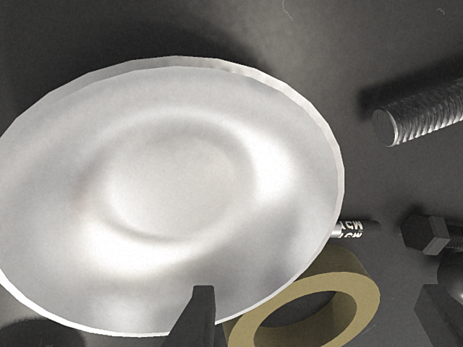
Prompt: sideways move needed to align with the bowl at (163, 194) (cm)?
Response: 6 cm left.

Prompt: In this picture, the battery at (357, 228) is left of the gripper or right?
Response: Right.

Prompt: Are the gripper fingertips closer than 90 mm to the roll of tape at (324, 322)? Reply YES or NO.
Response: NO.

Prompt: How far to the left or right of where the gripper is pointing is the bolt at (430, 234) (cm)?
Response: 9 cm right.

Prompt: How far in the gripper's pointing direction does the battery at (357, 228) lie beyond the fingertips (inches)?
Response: 3 in.

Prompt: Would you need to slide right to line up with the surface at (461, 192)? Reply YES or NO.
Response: YES.

